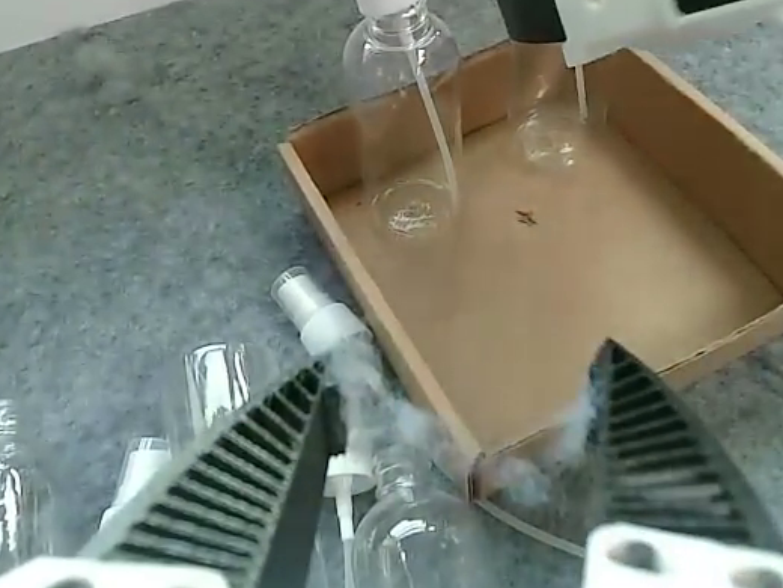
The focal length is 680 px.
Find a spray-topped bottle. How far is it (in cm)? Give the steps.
Pixel: (401, 56)
Edges: (345, 73), (458, 68)
Span in the image = sqrt((458 - 345)^2 + (73 - 68)^2) = 113 px
Physical span: about 3.9 cm
Depth = focal length * physical span / span in the image = 680 * 3.9 / 113 = 23.5 cm
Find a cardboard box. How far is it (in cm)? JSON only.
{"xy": [685, 248], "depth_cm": 27.4}
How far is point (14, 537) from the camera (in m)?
0.24
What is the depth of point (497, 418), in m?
0.24
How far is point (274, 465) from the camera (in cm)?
10.2
